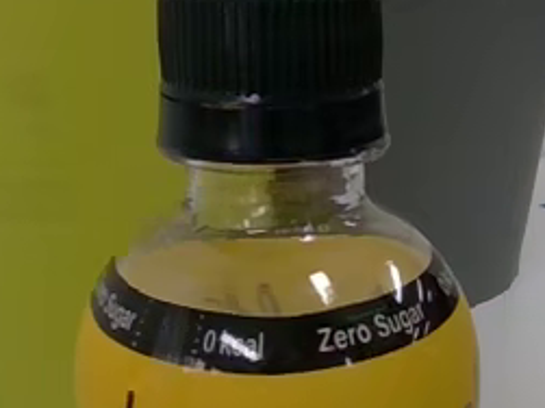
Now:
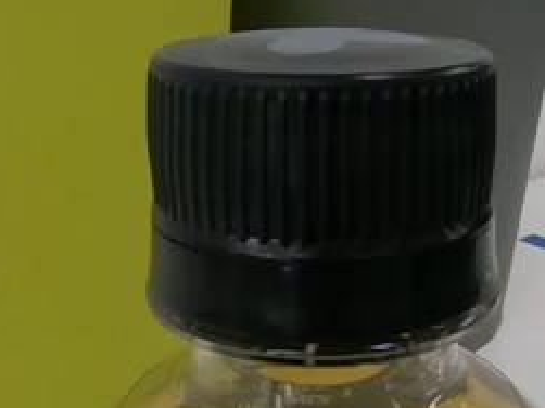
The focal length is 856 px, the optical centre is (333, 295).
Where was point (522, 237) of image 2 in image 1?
[541, 202]
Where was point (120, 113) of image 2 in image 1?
hidden
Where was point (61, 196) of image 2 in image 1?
[128, 132]
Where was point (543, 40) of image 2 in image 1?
out of view
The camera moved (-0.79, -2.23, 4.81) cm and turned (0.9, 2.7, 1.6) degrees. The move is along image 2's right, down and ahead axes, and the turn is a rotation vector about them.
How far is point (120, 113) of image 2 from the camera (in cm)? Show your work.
In image 1: hidden, so can't triangulate
Depth by eye: about 26.1 cm
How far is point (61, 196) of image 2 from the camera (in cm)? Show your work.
In image 1: (128, 132)
Lens distortion: small
Without the rotation = (128, 132) rotated by (-0.9, -2.7, -1.6) degrees = (81, 150)
Parallax in y = 150 - 196 = -46 px
Pixels from centre = 150 - 295 = -145 px
Depth = (focal length * move down - pixels from centre * move ahead) / parallax = (856 * (-2.23) - (-145) * 4.81) / (-46) = (-1908.88 - (-697.45)) / (-46) = -1211.43 / (-46) = 26.3 cm
